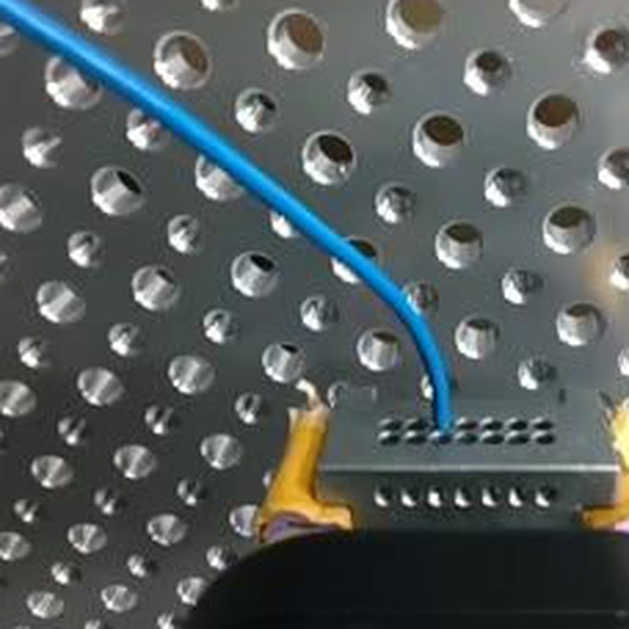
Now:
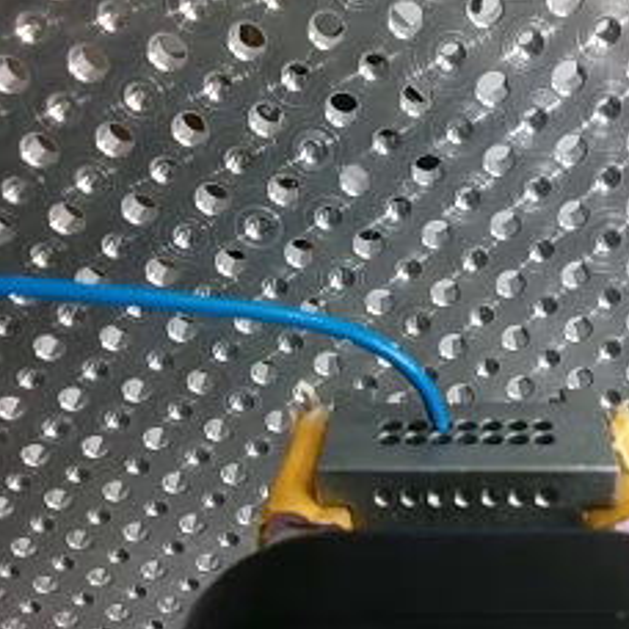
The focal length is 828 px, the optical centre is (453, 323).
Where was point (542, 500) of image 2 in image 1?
moved
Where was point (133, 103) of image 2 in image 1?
out of view
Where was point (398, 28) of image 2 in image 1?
out of view
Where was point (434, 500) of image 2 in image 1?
moved
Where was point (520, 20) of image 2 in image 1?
out of view
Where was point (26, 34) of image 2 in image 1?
out of view
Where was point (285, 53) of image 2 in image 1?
out of view
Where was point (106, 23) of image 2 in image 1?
out of view
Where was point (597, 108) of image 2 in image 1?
out of view
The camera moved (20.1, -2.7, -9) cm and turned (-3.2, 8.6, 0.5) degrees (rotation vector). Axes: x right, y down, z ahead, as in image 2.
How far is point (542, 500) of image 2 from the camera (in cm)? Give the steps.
Same point in image 1: it moved, so can't triangulate
Estimated depth ≈ 11.4 cm
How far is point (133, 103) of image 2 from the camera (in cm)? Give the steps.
Same point in image 1: out of view, so can't triangulate
Estimated depth ≈ 21.5 cm
